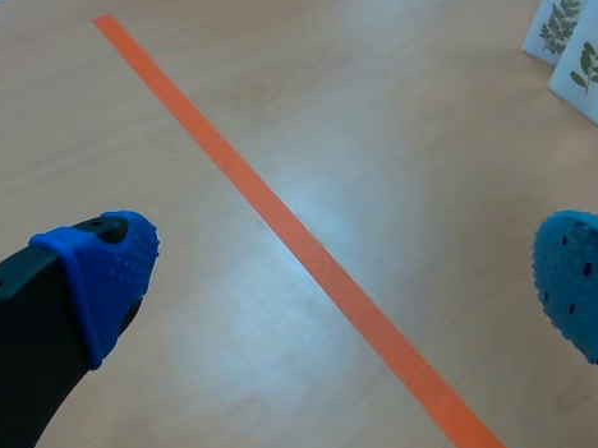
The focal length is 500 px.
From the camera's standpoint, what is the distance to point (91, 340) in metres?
0.093

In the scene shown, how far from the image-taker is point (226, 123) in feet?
1.347

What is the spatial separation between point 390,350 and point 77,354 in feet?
0.754

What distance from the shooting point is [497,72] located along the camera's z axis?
464 mm

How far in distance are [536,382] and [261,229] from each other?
0.634ft

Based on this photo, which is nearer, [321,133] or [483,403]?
[483,403]

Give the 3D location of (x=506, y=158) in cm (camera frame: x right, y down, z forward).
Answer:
(16.5, -5.2, 39.4)

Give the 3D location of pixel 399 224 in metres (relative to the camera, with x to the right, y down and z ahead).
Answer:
(0.070, 0.000, 0.353)

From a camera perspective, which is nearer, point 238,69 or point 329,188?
point 329,188

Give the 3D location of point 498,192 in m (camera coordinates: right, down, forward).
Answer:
(0.150, -0.024, 0.373)

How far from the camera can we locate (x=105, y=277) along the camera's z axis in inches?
3.69

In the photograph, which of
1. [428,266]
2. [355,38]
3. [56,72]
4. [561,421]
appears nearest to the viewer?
[561,421]

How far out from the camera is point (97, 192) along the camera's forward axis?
36.4 centimetres

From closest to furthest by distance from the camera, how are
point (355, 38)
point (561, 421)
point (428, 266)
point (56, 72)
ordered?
point (561, 421)
point (428, 266)
point (56, 72)
point (355, 38)

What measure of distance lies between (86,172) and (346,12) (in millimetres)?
313

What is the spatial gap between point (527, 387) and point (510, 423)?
2.4cm

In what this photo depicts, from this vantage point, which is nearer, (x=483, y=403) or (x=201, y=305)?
(x=483, y=403)

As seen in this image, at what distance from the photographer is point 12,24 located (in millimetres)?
491

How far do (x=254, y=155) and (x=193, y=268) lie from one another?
4.30 inches

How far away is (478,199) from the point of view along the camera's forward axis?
0.368m

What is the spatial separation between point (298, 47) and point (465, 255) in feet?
0.861

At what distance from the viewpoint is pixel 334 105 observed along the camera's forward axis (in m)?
0.428

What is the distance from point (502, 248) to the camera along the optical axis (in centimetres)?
34.2
